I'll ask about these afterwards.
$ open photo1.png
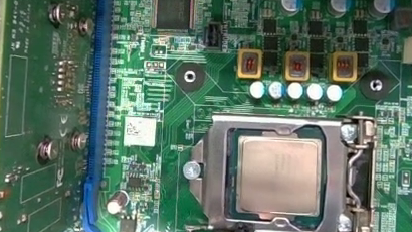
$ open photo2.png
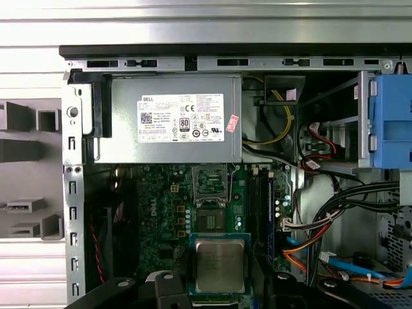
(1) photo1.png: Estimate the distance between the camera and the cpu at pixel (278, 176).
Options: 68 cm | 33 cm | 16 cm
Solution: 16 cm
